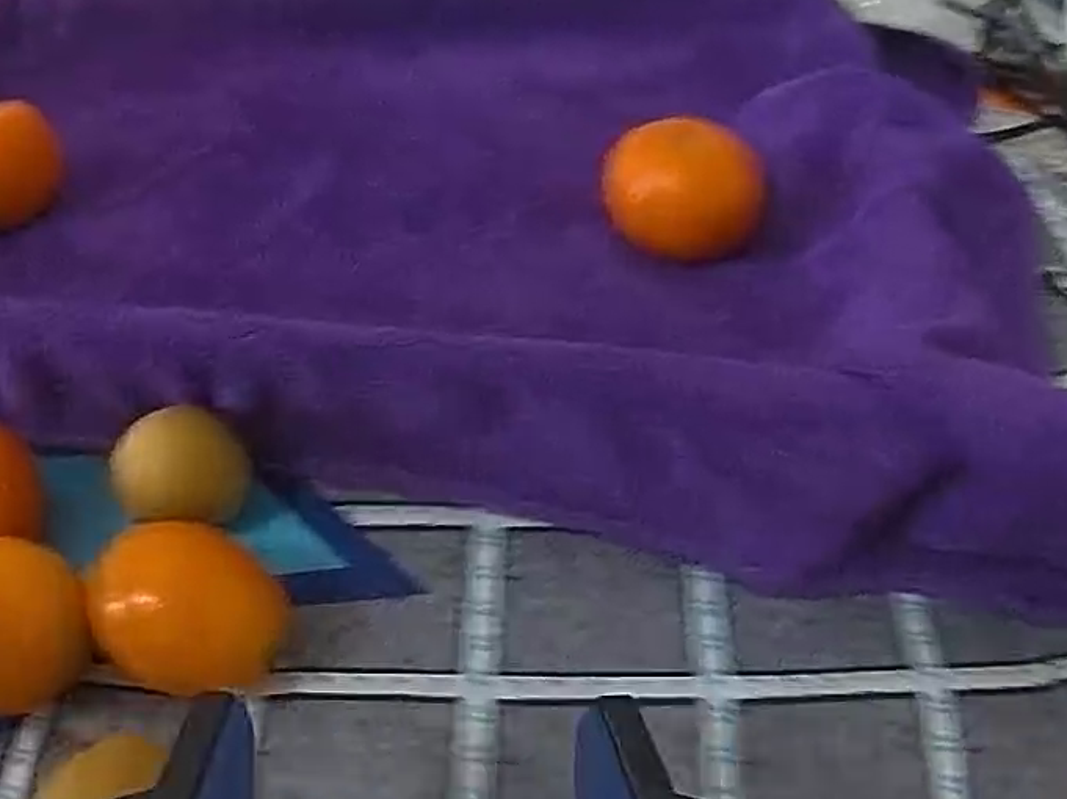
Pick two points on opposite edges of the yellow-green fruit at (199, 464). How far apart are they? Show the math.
Physical size ≈ 2.9 cm
Opposite edges: (110, 461), (249, 467)
Size in the image = √((249 − 110)² + (467 − 461)²) = 139 px
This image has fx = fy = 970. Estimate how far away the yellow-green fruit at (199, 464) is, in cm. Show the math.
Distance = focal length × physical size / size in the image = 970 × 2.9 / 139 = 20.2 cm
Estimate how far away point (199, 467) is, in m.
0.188
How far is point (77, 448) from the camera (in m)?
0.214
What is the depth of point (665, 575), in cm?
18.2
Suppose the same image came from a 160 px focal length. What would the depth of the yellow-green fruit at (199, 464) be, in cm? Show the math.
Distance = focal length × physical size / size in the image = 160 × 2.9 / 139 = 3.3 cm
